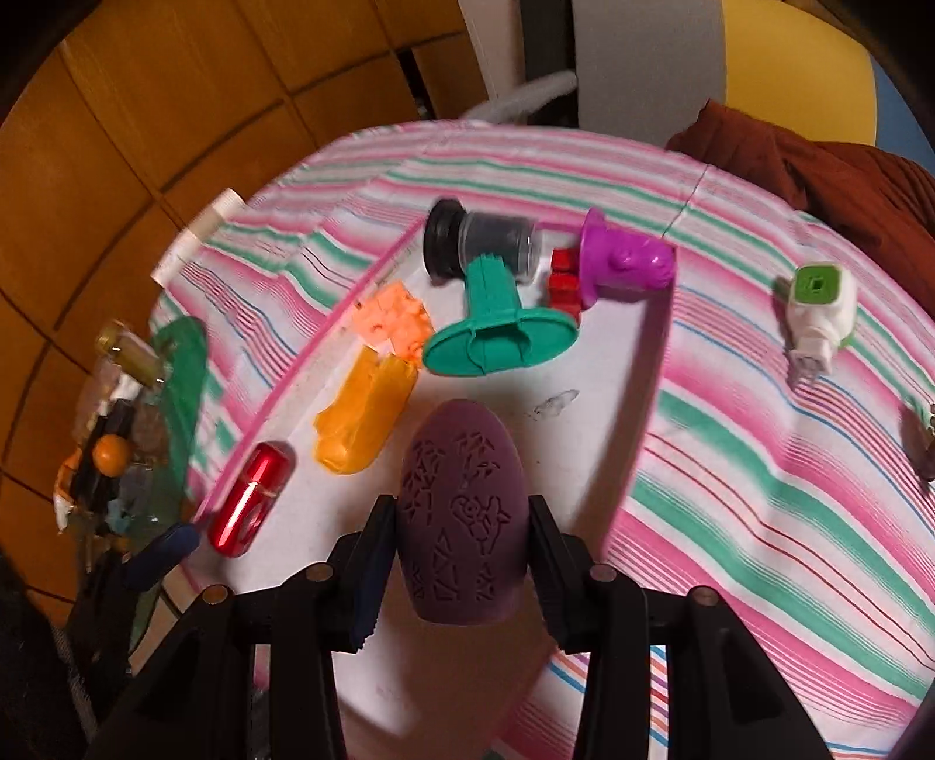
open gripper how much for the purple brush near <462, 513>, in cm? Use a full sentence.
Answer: The estimated width of the purple brush near <462, 513> is 3.8 cm.
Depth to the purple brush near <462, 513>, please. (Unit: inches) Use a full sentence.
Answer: Looking through the camera, the purple brush near <462, 513> is about 3.8 in away.
